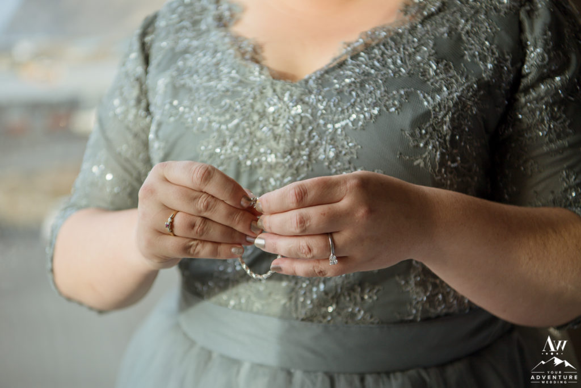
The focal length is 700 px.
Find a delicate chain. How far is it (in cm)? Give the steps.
Pixel: (246, 266)
Endpoints: (252, 197), (256, 280)
Apparent span = sqrt((256 - 252)^2 + (280 - 197)^2) = 83 px
Actual span: about 7.6 cm
Depth = focal length * actual span / apparent span = 700 * 7.6 / 83 = 64.1 cm
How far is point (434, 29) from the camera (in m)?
0.701
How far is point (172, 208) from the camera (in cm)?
58.4
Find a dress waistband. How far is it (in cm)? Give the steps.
Pixel: (337, 339)
Endpoints: (184, 330), (509, 330)
Apparent span = 509 - 184 = 325 px
Actual span: about 32.5 cm
Depth = focal length * actual span / apparent span = 700 * 32.5 / 325 = 70.0 cm
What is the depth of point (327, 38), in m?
0.714
